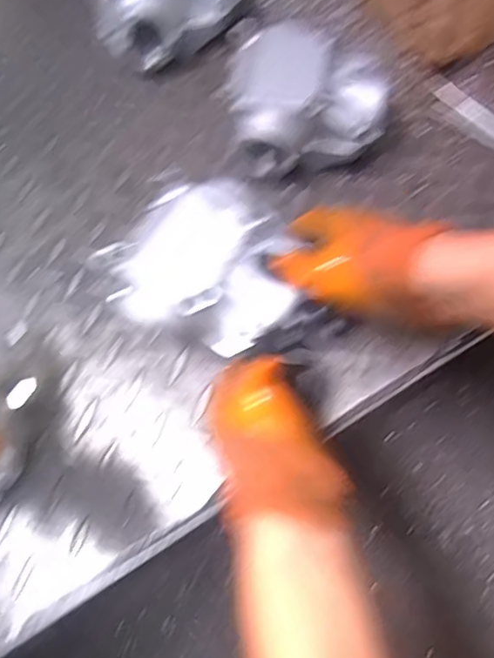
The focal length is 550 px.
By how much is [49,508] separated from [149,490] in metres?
0.079

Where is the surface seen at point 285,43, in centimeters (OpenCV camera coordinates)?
(3.5, -26.2, 49.9)

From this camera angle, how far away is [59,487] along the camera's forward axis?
44.9 centimetres

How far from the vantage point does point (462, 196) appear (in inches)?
19.84

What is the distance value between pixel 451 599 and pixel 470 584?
0.109 ft

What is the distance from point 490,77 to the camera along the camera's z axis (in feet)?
1.820

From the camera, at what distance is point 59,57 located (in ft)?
1.932

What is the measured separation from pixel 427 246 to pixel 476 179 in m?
0.212

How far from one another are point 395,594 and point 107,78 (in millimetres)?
638

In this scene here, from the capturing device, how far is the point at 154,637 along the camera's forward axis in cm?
64.1

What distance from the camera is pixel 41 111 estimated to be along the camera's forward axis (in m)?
0.578

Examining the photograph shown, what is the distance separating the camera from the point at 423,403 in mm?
689

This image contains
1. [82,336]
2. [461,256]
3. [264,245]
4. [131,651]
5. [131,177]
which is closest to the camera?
[461,256]

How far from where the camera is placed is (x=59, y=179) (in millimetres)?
559

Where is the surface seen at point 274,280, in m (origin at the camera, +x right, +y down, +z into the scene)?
(0.021, -0.037, 0.415)

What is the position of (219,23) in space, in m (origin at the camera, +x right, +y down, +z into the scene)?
(-0.029, -0.322, 0.575)

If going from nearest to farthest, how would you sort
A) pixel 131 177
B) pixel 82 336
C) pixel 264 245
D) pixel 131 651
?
1. pixel 264 245
2. pixel 82 336
3. pixel 131 177
4. pixel 131 651

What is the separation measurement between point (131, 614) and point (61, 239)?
427 mm

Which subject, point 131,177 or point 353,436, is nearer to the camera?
point 131,177

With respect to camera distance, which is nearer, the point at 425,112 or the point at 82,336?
the point at 82,336

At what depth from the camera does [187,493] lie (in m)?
0.430

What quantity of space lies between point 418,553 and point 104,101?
609 millimetres

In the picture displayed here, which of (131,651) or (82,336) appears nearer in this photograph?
(82,336)
